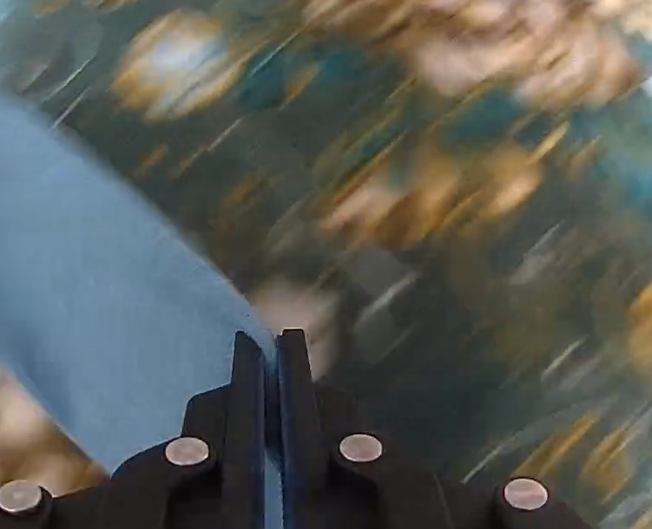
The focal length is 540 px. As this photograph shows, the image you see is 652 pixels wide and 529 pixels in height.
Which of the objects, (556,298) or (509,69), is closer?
(556,298)

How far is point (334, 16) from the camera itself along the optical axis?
30.4 cm

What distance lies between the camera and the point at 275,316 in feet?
0.710

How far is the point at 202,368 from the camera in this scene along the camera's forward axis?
0.554 ft

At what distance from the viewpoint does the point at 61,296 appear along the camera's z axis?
0.192m

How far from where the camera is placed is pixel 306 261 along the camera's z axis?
227 millimetres

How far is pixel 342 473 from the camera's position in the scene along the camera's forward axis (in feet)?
0.255

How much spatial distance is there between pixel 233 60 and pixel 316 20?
0.060 m

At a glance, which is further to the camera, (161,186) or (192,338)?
(161,186)

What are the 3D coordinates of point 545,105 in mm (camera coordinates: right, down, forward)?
(125, -85, 271)

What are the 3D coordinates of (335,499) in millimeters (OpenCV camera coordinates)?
(2, 36, 76)

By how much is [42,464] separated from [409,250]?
179mm

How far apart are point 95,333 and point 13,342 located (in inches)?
1.78

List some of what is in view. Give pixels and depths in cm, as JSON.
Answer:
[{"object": "outstretched sleeve", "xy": [89, 271], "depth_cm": 19.3}]

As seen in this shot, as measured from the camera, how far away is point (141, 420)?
168 mm

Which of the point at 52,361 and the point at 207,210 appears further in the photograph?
the point at 207,210

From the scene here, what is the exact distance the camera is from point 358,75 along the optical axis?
28.0 centimetres

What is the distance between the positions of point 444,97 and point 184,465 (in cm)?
24.6
